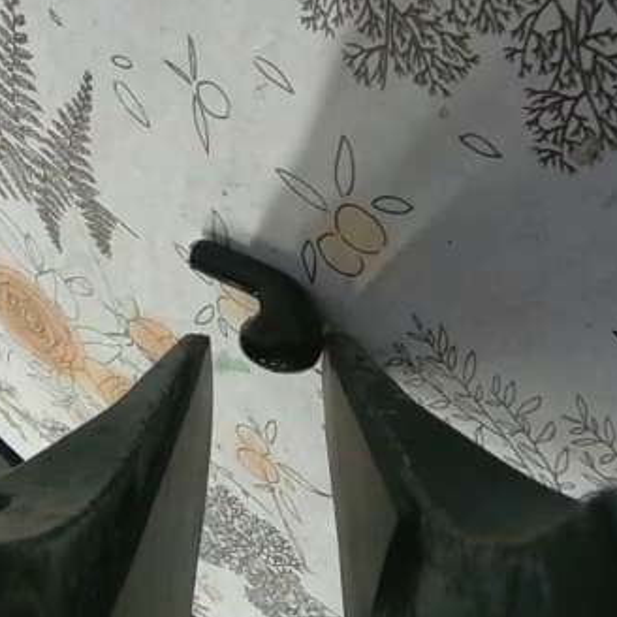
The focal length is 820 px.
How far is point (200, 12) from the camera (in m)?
0.12
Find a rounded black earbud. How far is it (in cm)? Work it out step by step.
Pixel: (279, 335)
Edge pixels: (230, 249), (304, 369)
Apparent size = √((304 - 230)² + (369 - 249)²) = 141 px
Real size ≈ 2.6 cm
Depth = focal length · real size / apparent size = 820 · 2.6 / 141 = 15.1 cm
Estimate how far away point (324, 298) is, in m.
0.14
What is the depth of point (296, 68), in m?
0.12
